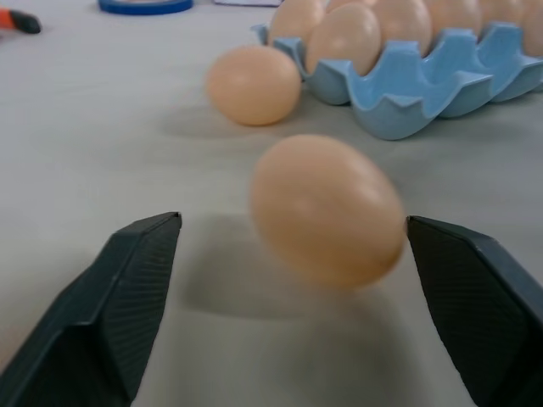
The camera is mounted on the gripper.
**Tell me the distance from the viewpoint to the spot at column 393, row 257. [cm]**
~9.1cm

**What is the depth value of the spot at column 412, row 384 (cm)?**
~8.3cm

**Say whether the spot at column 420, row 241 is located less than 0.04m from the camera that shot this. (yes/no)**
No

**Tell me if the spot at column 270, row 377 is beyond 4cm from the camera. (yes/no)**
Yes

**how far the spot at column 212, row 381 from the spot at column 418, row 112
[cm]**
~14.1cm

